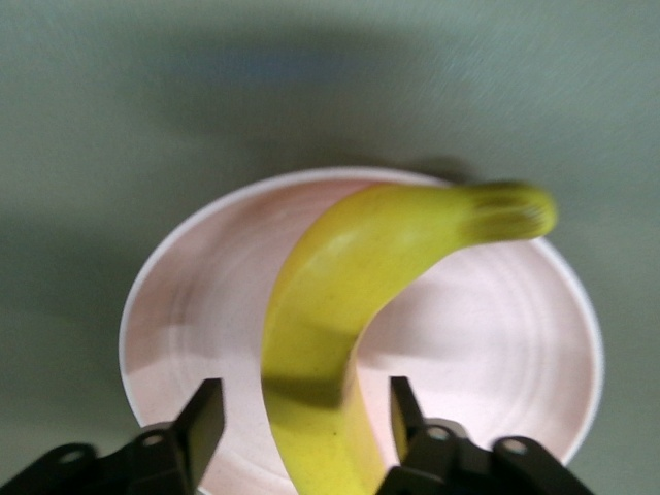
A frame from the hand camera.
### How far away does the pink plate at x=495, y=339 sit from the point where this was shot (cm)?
about 16.3 cm

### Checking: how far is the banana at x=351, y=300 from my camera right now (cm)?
about 12.5 cm

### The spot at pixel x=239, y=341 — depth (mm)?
about 177 mm

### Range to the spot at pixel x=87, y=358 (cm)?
about 20.1 cm

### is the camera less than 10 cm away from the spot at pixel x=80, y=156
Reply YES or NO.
NO

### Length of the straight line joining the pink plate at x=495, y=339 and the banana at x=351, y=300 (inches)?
about 2.9 in

